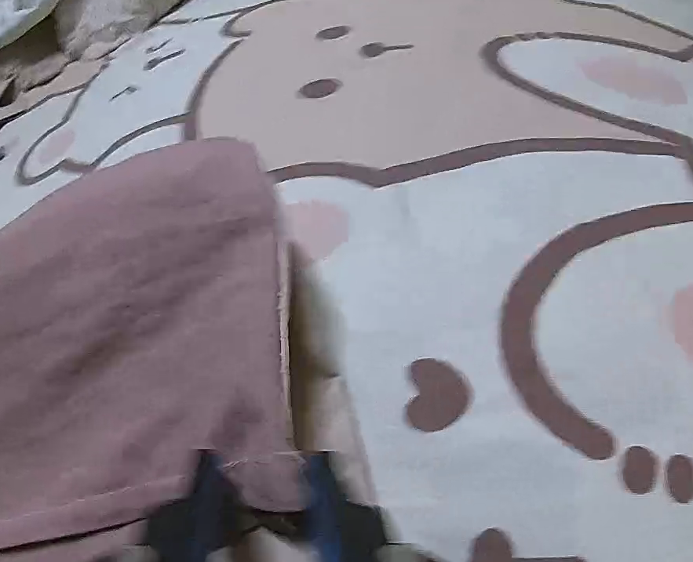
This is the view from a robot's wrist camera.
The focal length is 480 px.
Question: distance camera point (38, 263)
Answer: 12.5 centimetres

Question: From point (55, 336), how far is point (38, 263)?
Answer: 2.4 centimetres

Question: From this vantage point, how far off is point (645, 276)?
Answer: 14.7 centimetres

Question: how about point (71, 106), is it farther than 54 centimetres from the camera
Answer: no

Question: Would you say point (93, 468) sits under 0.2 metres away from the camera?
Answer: yes

